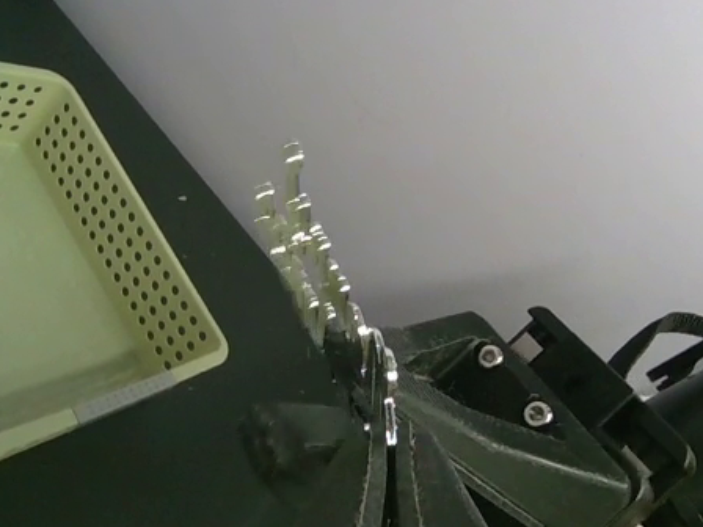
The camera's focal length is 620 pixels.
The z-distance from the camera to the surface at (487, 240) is 71.9 centimetres.
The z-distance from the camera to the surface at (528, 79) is 64.8 centimetres.
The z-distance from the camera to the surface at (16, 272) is 49.9 centimetres.
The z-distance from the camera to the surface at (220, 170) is 81.6 centimetres.
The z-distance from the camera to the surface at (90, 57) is 74.8 centimetres.
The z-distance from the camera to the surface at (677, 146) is 61.5 centimetres.
